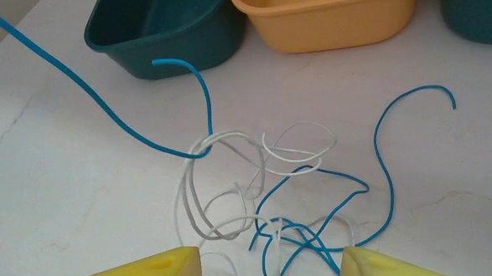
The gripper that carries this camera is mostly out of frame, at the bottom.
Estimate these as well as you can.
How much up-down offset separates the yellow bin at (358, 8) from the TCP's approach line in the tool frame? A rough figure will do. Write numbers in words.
up fifty-four millimetres

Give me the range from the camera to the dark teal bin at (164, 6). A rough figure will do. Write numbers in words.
four hundred twenty-eight millimetres

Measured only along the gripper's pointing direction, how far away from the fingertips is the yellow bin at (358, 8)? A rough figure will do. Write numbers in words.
one hundred ninety-seven millimetres

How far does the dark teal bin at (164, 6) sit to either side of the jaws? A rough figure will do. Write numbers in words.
left one hundred thirty-nine millimetres

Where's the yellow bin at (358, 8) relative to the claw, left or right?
right

